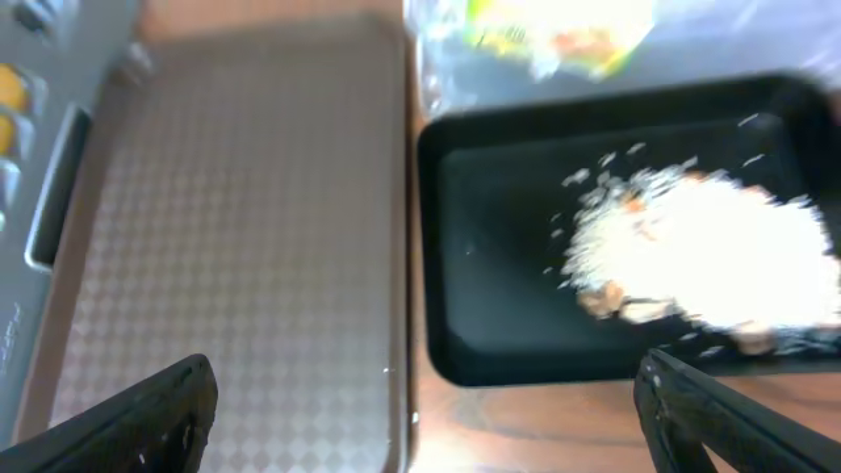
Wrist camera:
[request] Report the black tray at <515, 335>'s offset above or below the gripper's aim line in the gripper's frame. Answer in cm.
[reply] In the tool frame, the vertical correction needed to align with the black tray at <515, 335> is 11.3 centimetres down.
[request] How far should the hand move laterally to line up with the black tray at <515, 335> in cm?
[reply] Laterally, the black tray at <515, 335> lies away from the gripper tips by 6.7 centimetres right.
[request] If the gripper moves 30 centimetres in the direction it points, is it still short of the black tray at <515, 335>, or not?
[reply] no
